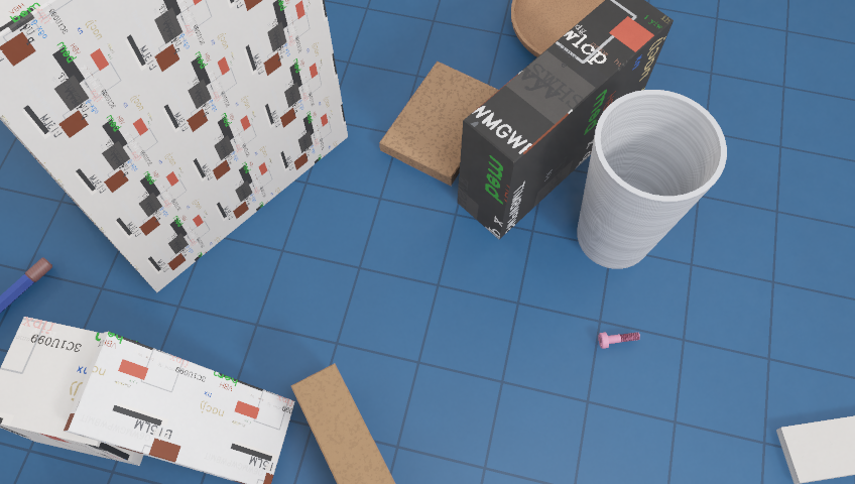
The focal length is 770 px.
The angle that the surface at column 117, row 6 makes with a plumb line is 0 deg.
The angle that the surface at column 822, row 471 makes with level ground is 0 deg.
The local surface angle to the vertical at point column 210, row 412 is 49 deg.
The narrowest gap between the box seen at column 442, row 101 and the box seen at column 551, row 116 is 0.5 inches.
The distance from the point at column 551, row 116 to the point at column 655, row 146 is 2.8 inches.
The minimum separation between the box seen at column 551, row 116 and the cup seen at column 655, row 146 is 0.7 inches.
